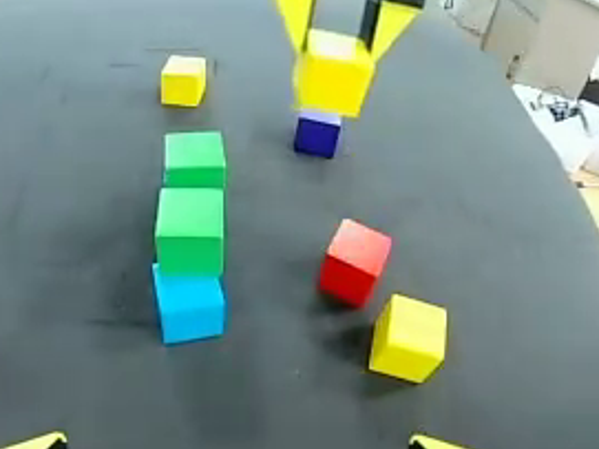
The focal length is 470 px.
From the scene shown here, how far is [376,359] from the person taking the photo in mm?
225

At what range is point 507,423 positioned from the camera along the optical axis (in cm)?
22.3

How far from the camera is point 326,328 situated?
24.5cm

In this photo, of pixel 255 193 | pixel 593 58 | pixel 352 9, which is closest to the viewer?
pixel 255 193

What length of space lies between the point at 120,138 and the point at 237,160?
91 mm

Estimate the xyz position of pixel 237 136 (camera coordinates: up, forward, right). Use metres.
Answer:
(0.067, 0.346, -0.046)

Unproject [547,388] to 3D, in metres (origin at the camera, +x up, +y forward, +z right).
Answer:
(-0.093, 0.242, 0.154)

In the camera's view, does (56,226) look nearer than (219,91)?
Yes

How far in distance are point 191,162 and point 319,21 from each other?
1.244 ft

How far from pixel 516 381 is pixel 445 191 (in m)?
0.154

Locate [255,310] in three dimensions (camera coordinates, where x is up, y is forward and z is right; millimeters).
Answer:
(-46, 245, -23)

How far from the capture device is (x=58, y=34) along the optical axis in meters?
0.440

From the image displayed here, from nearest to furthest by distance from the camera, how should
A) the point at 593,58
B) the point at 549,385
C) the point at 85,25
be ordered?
the point at 549,385 → the point at 85,25 → the point at 593,58

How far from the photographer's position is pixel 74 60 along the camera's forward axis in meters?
0.400

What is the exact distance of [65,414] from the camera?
185 mm

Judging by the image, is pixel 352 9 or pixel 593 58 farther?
pixel 593 58

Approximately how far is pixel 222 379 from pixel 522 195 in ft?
0.951

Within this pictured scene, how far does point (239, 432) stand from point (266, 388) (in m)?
0.026

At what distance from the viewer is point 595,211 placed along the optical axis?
1.748m

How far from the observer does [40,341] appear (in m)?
0.207

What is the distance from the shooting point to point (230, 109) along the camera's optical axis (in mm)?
370

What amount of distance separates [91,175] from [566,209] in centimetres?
38.6
